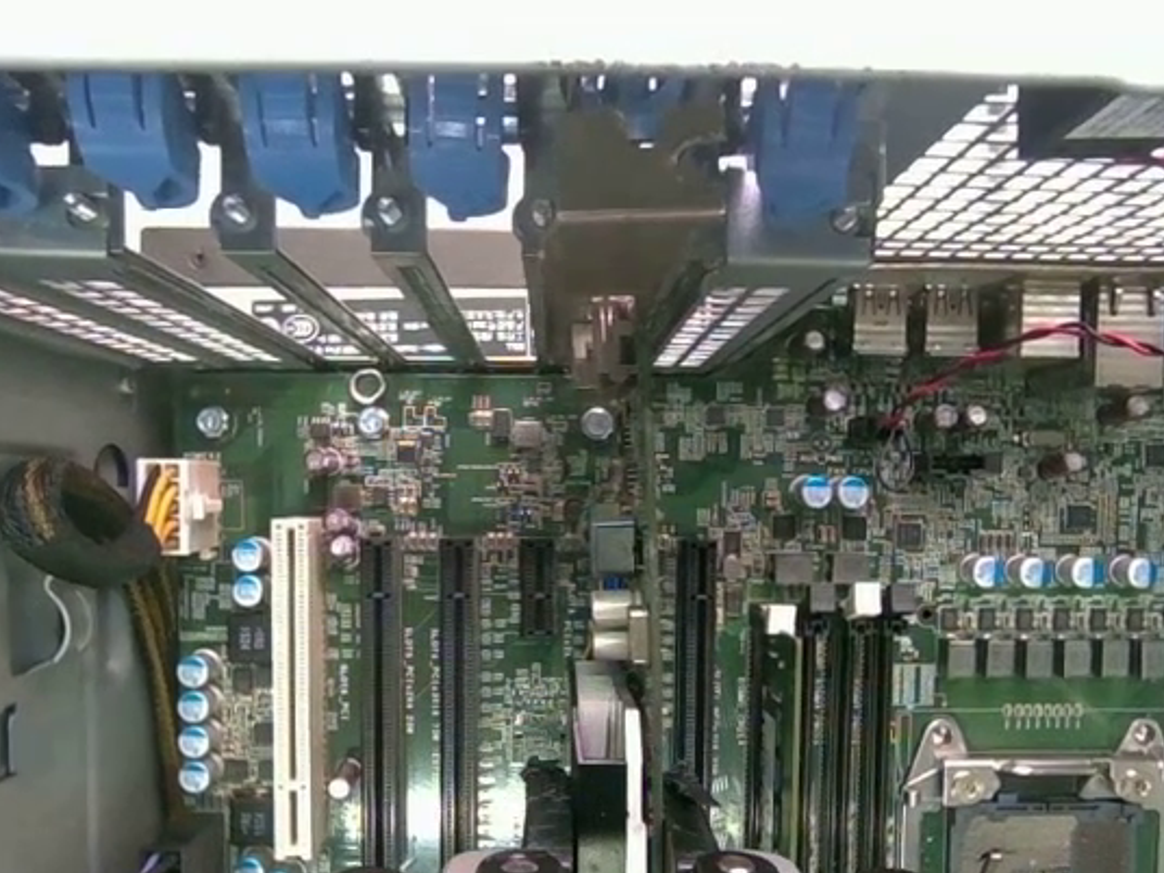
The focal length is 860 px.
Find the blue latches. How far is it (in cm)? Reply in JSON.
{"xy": [457, 133], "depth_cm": 10.0}
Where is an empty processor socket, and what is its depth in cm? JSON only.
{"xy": [1043, 839], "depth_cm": 22.8}
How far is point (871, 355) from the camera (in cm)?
21.0
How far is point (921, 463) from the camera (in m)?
0.224
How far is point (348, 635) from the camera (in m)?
0.224
